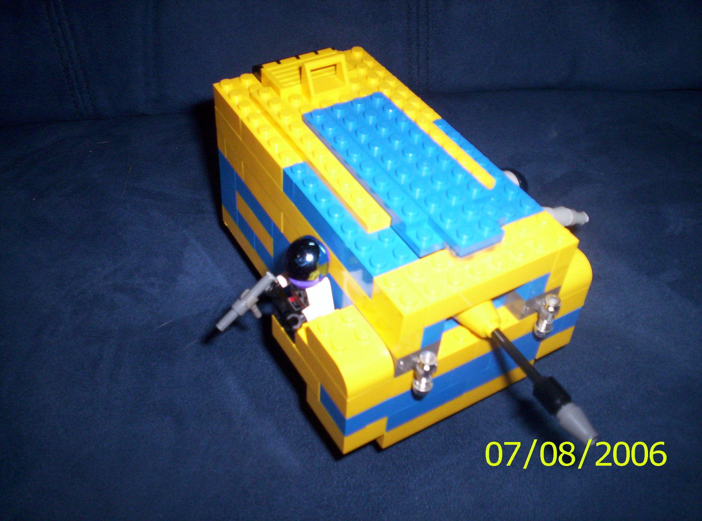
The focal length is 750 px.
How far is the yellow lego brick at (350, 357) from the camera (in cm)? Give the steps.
Edges: (314, 319), (364, 392)
Physical size ≈ 2.6 cm
Size in the image = sqrt((364 - 314)^2 + (392 - 319)^2) = 88 px
Distance = focal length * physical size / size in the image = 750 * 2.6 / 88 = 22.2 cm
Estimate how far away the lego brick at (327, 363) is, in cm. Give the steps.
Edges: (297, 337), (347, 410)
Physical size ≈ 2.7 cm
Size in the image = sqrt((347 - 297)^2 + (410 - 337)^2) = 88 px
Distance = focal length * physical size / size in the image = 750 * 2.7 / 88 = 23.0 cm
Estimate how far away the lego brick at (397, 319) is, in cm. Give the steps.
Edges: (374, 280), (419, 344)
Physical size ≈ 2.2 cm
Size in the image = sqrt((419 - 374)^2 + (344 - 280)^2) = 78 px
Distance = focal length * physical size / size in the image = 750 * 2.2 / 78 = 21.2 cm
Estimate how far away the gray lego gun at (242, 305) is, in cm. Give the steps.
Edges: (271, 273), (220, 331)
Physical size ≈ 2.5 cm
Size in the image = sqrt((271 - 220)^2 + (331 - 273)^2) = 77 px
Distance = focal length * physical size / size in the image = 750 * 2.5 / 77 = 24.4 cm
